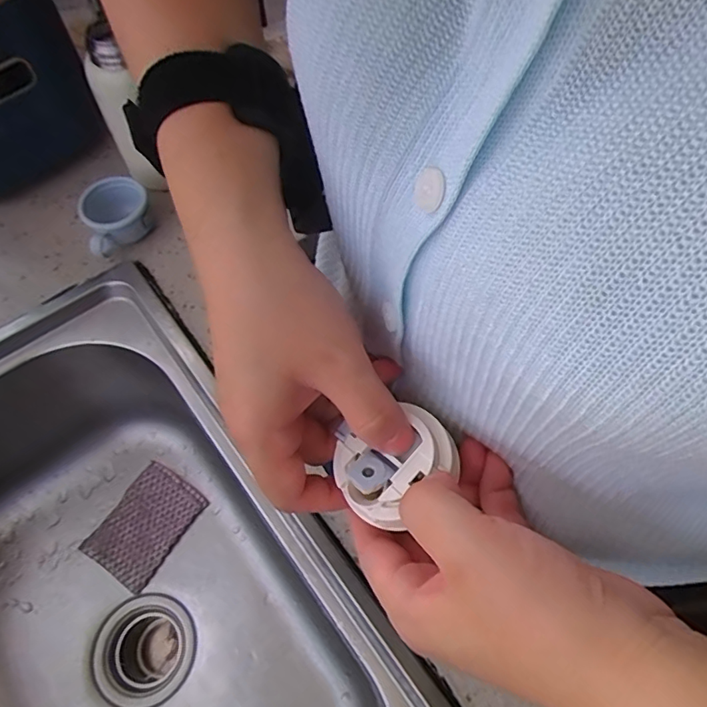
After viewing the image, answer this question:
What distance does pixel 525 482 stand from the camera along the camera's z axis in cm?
23.2

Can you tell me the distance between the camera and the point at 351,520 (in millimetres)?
236

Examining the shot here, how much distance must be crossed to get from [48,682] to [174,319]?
418mm

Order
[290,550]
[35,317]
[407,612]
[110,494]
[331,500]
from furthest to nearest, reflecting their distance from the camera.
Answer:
[110,494]
[35,317]
[290,550]
[331,500]
[407,612]

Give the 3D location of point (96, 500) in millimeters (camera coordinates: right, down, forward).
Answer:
(-319, 182, 640)

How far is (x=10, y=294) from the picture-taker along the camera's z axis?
0.541 m

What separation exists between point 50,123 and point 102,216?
16.3cm

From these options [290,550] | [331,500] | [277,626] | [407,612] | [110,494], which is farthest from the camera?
[110,494]

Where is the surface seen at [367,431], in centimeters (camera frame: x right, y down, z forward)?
(0.6, 3.0, 19.9)

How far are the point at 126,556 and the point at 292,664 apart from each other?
0.226 m

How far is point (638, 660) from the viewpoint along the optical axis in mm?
142

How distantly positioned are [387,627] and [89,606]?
38.7 centimetres

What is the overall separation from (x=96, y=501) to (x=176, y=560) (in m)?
0.131

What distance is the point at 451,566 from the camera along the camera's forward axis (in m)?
0.161

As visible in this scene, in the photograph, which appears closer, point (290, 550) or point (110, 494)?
point (290, 550)

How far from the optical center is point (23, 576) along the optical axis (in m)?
0.597

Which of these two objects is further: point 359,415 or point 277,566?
point 277,566

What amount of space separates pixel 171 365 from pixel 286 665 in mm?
343

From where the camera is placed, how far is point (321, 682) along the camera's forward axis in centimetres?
54.3

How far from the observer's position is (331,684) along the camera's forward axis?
1.774 ft

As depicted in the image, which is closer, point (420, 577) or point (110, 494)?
point (420, 577)

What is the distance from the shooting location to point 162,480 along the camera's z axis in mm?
639

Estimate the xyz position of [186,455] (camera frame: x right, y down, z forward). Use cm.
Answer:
(-21.2, 12.9, 65.5)
